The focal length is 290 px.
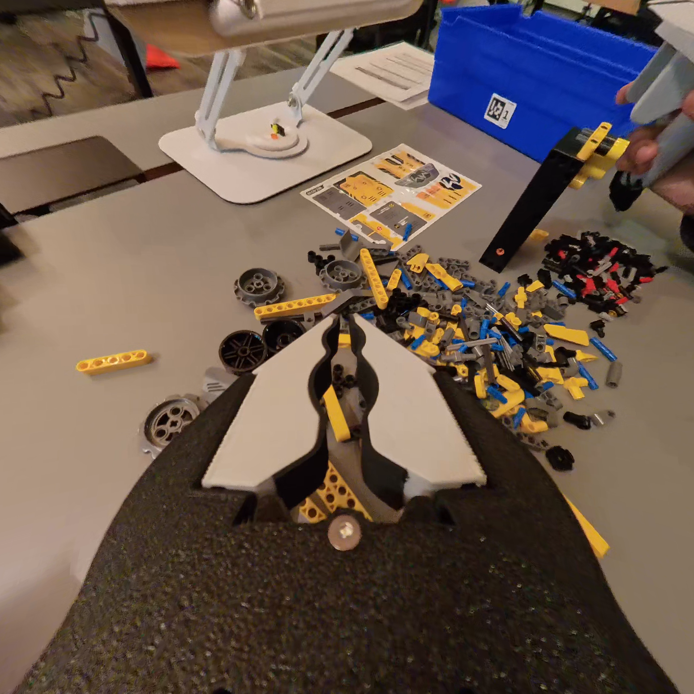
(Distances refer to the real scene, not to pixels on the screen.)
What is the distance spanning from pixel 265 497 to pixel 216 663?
0.025 meters

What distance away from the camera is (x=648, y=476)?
19.6 cm

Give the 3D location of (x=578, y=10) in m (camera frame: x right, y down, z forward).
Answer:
(3.170, -4.612, 3.993)

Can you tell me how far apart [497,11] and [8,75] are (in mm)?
2990

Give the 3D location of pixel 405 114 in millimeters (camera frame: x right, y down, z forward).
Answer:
(92, -366, 458)

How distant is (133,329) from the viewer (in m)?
0.212

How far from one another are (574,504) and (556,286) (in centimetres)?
19.5

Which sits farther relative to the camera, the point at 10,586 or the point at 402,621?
the point at 10,586

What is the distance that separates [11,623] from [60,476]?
6.1 cm

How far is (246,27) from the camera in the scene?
0.616 feet

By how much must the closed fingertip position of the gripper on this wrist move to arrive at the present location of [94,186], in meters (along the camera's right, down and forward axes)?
(-0.252, -0.146, 0.138)

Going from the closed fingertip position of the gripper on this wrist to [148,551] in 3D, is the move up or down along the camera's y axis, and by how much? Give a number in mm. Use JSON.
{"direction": "down", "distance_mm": 51}

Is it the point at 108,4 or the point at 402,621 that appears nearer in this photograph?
the point at 402,621

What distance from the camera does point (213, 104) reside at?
282mm

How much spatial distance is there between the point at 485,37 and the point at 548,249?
316 mm

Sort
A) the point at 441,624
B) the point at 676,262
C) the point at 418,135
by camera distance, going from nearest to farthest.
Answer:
the point at 441,624 < the point at 676,262 < the point at 418,135

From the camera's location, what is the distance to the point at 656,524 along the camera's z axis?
180 millimetres

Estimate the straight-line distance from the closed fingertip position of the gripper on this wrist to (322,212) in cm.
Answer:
20.3

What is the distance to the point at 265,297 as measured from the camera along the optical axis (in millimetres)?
227

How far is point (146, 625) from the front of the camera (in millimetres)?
41

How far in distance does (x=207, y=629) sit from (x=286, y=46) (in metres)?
3.827

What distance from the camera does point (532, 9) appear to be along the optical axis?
11.268ft

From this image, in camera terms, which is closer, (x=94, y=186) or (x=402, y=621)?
(x=402, y=621)

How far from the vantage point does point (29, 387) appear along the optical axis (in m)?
0.183

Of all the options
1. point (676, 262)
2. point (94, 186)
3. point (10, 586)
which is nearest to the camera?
point (10, 586)

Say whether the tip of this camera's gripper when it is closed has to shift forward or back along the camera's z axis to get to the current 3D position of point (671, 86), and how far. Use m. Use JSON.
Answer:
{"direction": "forward", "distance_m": 0.073}

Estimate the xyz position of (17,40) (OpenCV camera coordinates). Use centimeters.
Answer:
(-239.0, -222.4, 211.4)
